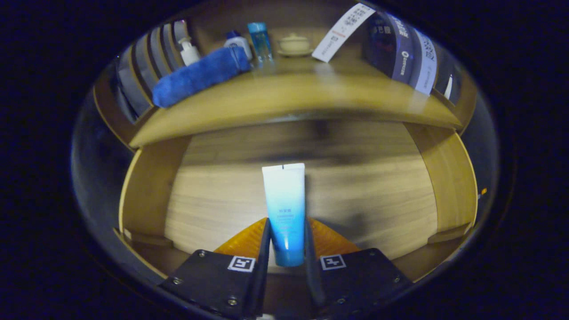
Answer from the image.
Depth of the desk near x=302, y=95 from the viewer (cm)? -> Roughly 14.4 cm from the viewpoint.
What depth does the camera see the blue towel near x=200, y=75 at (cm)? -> About 15.6 cm.
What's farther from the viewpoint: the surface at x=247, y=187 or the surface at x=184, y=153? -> Probably the surface at x=184, y=153.
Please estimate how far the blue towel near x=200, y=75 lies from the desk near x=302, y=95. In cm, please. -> The distance is about 17.5 cm.
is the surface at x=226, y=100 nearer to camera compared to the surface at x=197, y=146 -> Yes
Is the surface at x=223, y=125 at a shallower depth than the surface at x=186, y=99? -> Yes
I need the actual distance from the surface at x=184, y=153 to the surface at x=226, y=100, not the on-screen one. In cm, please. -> About 20.8 cm, straight-line.
